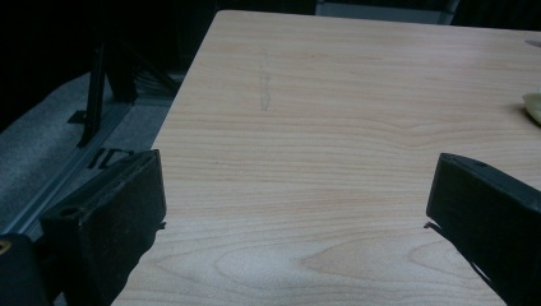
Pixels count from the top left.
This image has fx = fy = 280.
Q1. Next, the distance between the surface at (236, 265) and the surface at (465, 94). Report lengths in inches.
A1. 11.9 in

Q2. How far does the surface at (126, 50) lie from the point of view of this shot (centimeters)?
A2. 115.5 cm

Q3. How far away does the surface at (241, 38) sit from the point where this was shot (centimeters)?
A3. 38.6 cm

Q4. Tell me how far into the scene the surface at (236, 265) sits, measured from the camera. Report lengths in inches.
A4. 5.3 in

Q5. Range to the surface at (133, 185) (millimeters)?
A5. 71 mm

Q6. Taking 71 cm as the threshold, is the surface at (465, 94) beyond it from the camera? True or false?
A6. False

